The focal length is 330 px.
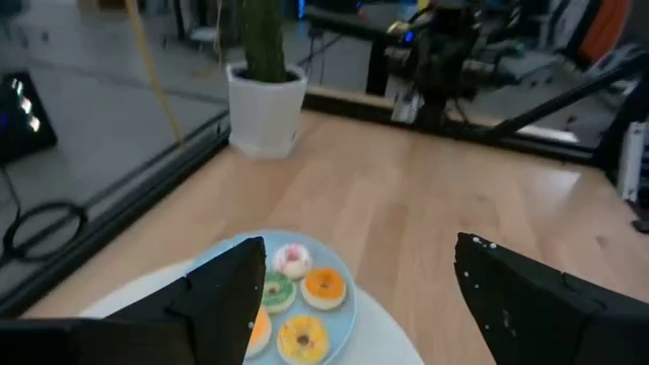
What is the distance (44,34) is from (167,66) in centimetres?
204.4

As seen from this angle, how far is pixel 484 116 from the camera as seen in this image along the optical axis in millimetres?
808

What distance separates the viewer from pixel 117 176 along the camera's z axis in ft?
6.095

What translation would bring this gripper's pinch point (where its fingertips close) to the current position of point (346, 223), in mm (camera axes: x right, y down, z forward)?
(17, 35, 362)

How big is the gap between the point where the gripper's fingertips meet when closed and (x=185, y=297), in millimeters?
59

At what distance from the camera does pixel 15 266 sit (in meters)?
1.293

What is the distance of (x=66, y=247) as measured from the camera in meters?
0.371

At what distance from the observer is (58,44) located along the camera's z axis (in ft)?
12.616

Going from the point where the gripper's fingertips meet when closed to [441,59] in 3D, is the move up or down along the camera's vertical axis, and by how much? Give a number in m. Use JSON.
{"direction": "up", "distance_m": 0.207}

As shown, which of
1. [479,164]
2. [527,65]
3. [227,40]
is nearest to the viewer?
[479,164]

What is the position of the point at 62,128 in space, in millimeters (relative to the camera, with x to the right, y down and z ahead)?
(-1845, -401, 2262)

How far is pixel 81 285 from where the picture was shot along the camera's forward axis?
354mm

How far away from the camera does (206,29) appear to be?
13.948ft

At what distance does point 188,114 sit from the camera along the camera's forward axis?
260.0 cm

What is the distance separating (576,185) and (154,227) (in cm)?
72.0

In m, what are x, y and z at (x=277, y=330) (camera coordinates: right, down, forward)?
(-0.050, 0.144, 0.328)

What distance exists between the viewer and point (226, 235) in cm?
43.2

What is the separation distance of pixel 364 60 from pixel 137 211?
10.889 ft

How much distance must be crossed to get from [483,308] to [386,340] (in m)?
0.270

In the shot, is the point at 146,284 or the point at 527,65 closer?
the point at 146,284

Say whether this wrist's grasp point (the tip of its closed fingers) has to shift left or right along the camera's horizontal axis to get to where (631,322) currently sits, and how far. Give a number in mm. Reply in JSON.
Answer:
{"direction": "right", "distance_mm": 37}

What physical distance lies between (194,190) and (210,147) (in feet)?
0.348

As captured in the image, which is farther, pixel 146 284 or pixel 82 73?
pixel 82 73

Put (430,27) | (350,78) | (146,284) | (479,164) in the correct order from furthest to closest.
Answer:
1. (350,78)
2. (479,164)
3. (430,27)
4. (146,284)

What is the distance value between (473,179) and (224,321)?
0.594 m

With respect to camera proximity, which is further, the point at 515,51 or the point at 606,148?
the point at 515,51

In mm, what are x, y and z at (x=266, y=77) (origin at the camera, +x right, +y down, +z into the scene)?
(-101, -179, 541)
